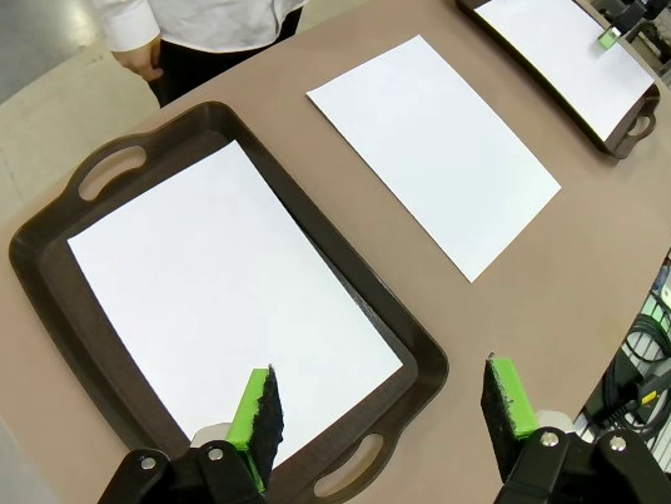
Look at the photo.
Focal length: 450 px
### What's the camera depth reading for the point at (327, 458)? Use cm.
40.2 cm

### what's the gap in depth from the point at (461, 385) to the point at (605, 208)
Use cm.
11.9 cm

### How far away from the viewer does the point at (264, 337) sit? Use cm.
42.4 cm

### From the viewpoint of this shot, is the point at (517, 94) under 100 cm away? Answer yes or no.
Yes

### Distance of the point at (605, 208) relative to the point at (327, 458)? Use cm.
50.6 cm

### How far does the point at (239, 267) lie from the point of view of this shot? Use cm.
44.0 cm

